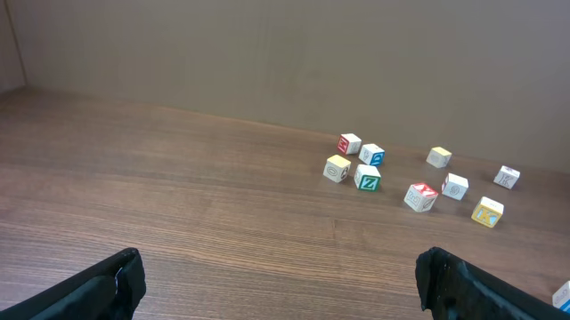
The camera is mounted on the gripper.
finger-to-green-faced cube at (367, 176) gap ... 375 millimetres.
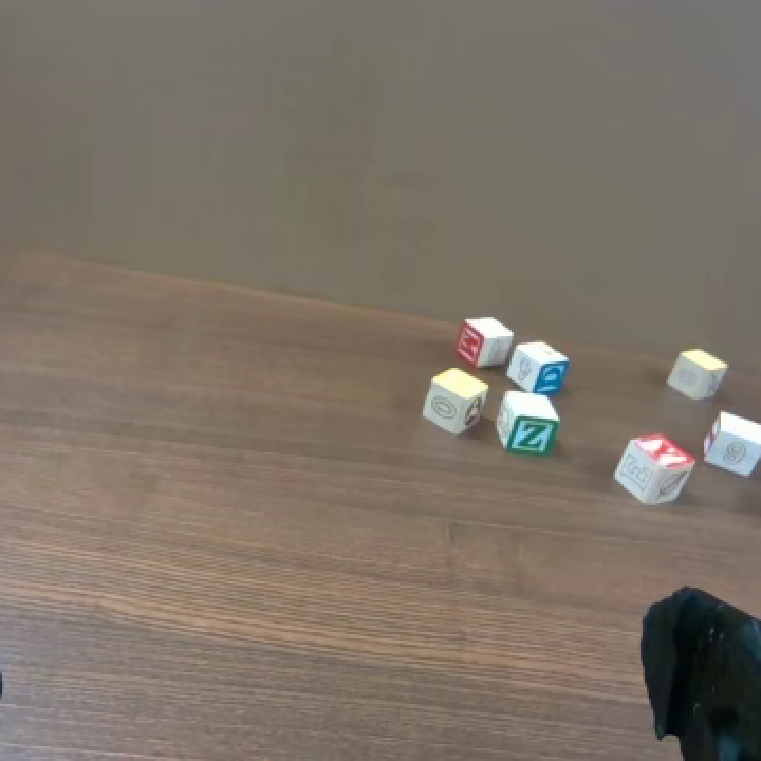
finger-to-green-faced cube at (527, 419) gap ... 375 millimetres.
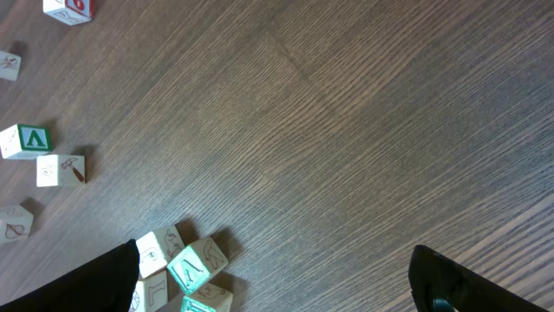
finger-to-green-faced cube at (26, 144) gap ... 326 millimetres.
